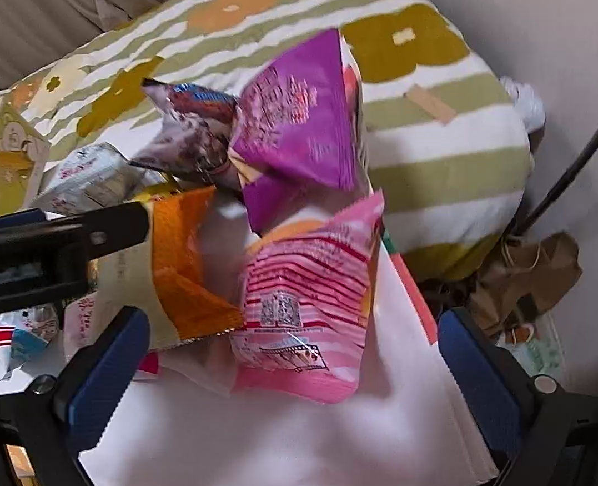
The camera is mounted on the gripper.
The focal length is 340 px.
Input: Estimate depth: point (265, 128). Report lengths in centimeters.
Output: About 23.1 cm.
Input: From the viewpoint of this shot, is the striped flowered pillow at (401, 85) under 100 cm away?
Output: yes
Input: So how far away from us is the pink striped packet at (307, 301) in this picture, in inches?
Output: The camera is 7.0 in from the pink striped packet at (307, 301).
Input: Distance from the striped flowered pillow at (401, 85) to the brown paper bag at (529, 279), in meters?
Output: Around 0.496 m, point to point.
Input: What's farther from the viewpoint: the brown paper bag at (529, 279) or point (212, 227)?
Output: The brown paper bag at (529, 279) is further away.
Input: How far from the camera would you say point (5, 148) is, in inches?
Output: Point (5, 148) sits about 12.1 in away.
